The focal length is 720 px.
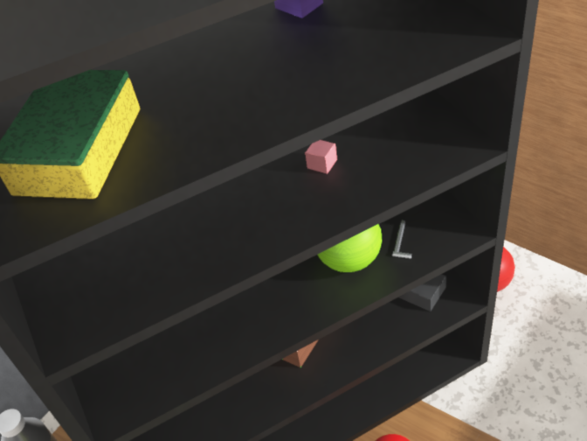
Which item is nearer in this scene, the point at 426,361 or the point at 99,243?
the point at 99,243

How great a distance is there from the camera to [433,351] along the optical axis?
102.3cm

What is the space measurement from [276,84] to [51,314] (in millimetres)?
282

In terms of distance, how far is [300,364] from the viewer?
87.4 centimetres

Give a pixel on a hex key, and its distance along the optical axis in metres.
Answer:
[398, 242], 0.817 metres

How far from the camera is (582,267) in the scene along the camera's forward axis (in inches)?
85.43

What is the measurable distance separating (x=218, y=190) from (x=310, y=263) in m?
0.15

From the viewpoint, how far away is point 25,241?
1.714ft

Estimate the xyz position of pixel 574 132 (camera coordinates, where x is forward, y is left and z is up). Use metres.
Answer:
(1.865, -0.743, 0.233)

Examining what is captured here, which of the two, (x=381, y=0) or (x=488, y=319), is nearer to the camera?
(x=381, y=0)

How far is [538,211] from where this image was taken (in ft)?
7.00

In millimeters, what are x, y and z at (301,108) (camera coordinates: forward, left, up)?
(589, -7, 92)

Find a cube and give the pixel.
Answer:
[321, 156]

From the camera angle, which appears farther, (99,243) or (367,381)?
(367,381)

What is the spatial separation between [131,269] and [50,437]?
37.4 cm

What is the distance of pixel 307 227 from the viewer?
2.223 feet

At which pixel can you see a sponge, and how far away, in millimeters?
[67,136], 535 millimeters

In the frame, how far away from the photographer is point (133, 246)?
689mm

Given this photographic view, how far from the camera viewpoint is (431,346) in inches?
40.49

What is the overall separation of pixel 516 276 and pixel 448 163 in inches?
18.27
